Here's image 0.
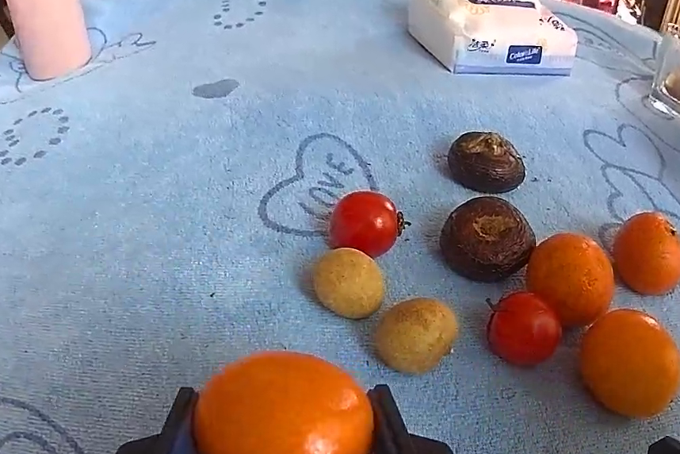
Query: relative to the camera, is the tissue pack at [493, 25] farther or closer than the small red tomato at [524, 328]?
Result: farther
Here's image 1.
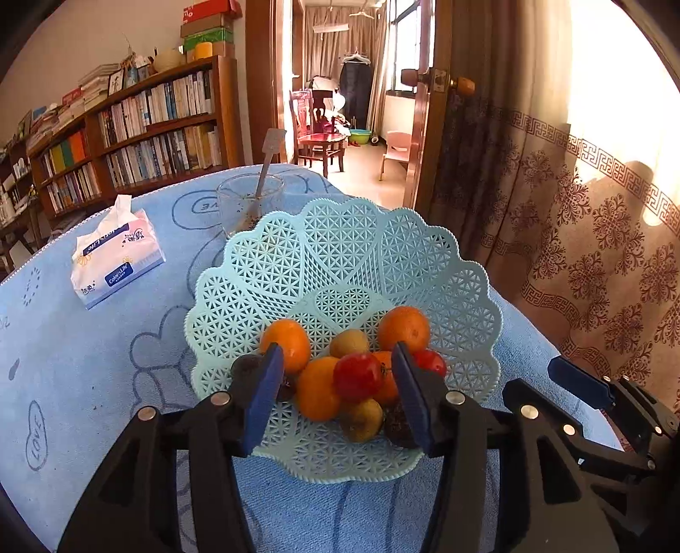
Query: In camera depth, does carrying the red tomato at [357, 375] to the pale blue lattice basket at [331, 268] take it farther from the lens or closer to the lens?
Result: farther
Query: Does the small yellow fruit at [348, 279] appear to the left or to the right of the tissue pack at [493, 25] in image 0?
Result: left
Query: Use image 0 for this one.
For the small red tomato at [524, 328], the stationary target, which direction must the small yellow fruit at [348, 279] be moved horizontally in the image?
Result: right
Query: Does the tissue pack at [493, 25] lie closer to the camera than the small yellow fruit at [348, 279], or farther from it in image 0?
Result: farther
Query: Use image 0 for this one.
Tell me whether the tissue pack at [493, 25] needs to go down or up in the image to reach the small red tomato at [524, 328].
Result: down
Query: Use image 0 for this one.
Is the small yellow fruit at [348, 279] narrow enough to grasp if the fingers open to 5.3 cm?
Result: yep
